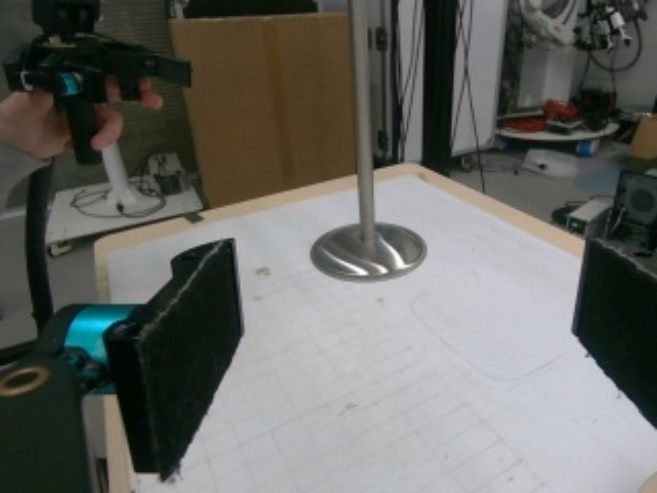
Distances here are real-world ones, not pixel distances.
Query: Report the point-to-point distance between the spot at (399, 89) and the spot at (87, 235).
Result: 1.47 metres
Query: how far is the spot at (11, 352) from the spot at (333, 415) in real life
Result: 1.44 metres
Query: Estimate how far the spot at (1, 48) lies from the spot at (113, 286) in the physical scene.
Result: 2.25 metres
Query: What's nearer the camera in this picture, the spot at (1, 48) or the spot at (113, 286)?
Result: the spot at (113, 286)
Query: Which is nearest the camera out of the spot at (87, 235) and the spot at (11, 352)?
Result: the spot at (11, 352)
Query: For this image, determine the depth of the spot at (399, 89).
Result: 1.59 metres
